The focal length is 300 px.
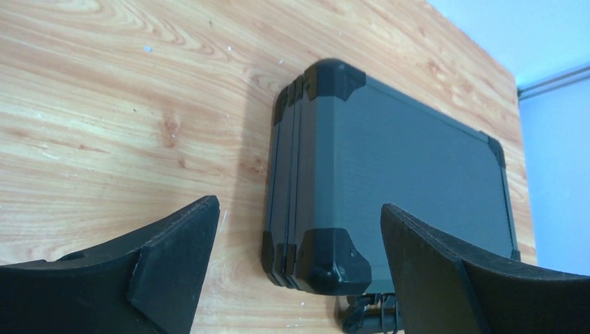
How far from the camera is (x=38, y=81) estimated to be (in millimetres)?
227

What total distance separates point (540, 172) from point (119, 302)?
0.949 metres

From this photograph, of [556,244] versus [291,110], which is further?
[556,244]

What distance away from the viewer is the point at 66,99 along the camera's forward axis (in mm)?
235

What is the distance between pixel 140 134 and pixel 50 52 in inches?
3.52

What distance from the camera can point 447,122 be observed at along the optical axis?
36.0 centimetres

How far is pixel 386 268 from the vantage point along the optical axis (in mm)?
253

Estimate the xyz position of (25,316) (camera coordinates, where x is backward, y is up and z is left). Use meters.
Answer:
(-0.050, -0.024, 0.046)

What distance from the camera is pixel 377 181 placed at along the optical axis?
0.894 feet

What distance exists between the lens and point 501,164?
418 millimetres

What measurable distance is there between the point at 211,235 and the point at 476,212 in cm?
33.4

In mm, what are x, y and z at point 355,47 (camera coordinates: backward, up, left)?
(-445, 182, -83)

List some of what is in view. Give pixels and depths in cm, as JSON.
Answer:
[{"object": "case", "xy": [403, 154], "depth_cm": 30.1}]

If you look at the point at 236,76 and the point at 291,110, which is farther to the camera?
the point at 236,76

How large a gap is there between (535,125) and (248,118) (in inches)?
32.78

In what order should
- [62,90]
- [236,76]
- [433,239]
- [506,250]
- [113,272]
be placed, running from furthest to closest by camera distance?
[506,250], [236,76], [62,90], [433,239], [113,272]

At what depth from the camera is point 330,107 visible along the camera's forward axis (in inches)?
10.15

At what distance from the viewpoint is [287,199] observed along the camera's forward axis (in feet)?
0.893
